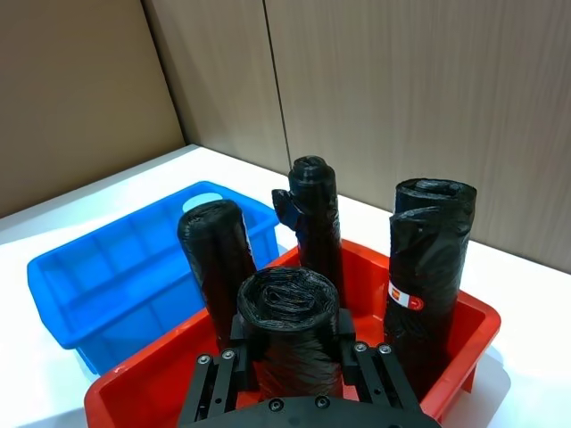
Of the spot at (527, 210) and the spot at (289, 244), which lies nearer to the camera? the spot at (527, 210)
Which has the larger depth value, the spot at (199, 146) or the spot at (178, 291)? the spot at (199, 146)
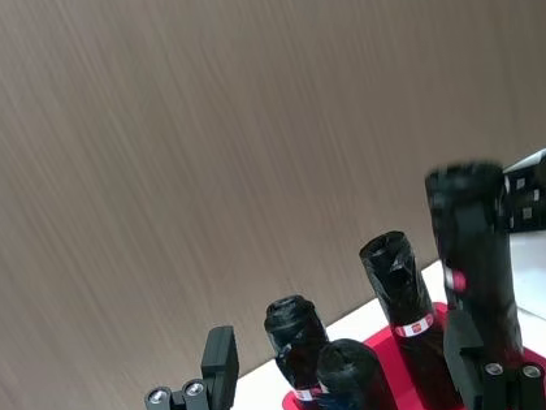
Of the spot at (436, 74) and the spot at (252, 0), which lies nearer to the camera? the spot at (252, 0)
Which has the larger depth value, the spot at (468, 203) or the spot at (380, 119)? the spot at (380, 119)
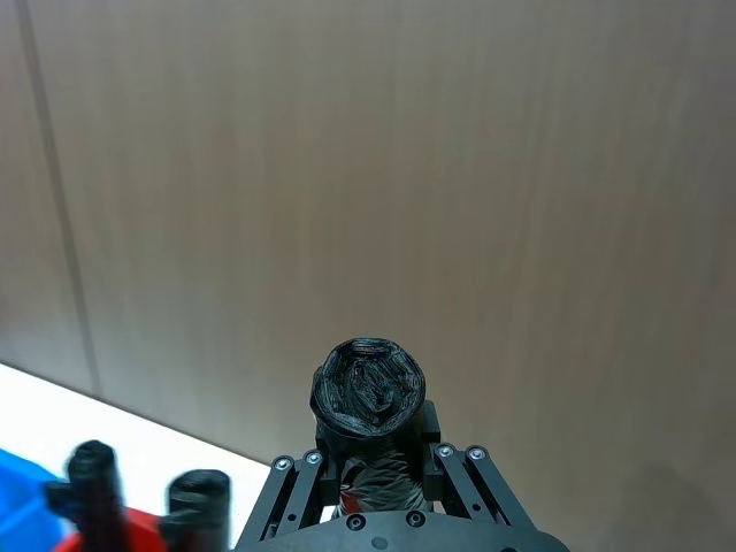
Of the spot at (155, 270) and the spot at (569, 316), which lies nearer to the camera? the spot at (569, 316)
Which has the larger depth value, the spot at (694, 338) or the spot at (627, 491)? the spot at (627, 491)
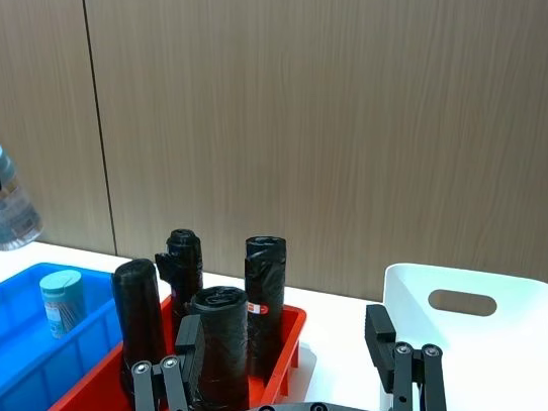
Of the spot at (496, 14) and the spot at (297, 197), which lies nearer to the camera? the spot at (496, 14)
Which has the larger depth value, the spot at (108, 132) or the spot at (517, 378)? the spot at (108, 132)
